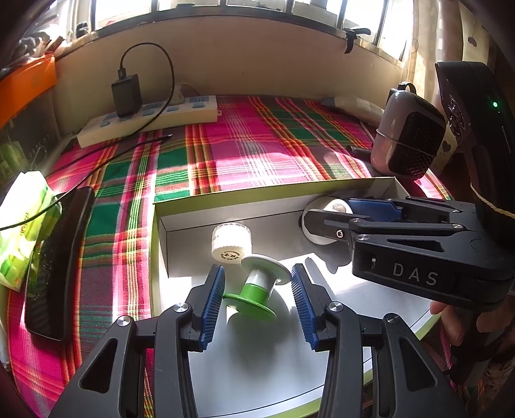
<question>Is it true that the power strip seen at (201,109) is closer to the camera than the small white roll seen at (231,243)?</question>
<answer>no</answer>
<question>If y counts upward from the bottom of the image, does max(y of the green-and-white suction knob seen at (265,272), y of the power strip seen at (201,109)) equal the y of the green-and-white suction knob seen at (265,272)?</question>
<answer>no</answer>
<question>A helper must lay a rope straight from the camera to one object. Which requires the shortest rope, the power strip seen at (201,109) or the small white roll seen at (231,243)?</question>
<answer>the small white roll</answer>
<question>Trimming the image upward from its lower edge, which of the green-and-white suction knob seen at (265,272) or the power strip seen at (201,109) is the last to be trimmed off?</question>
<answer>the power strip</answer>
